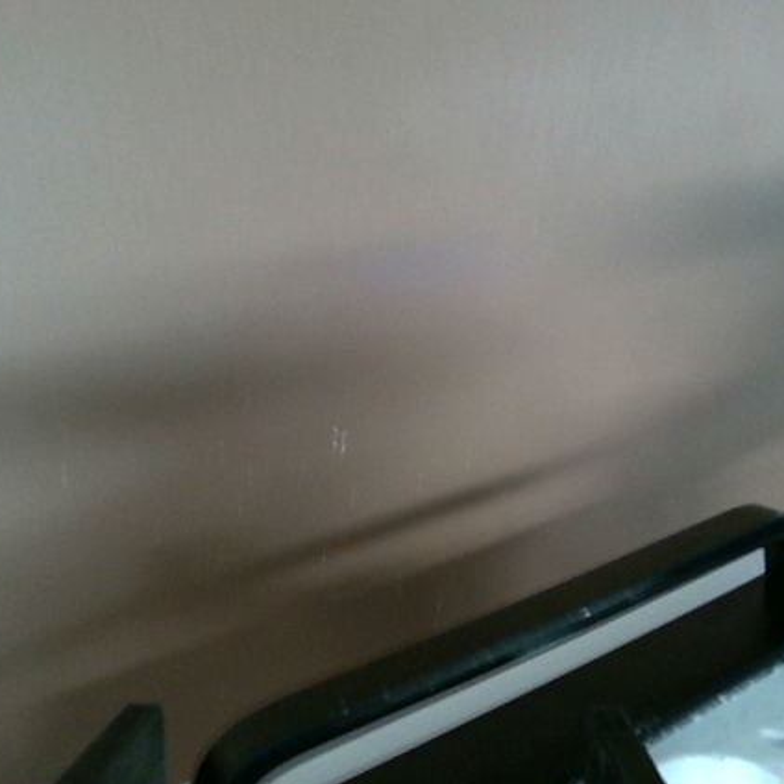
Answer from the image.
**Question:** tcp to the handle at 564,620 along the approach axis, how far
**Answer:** approx. 1.7 cm

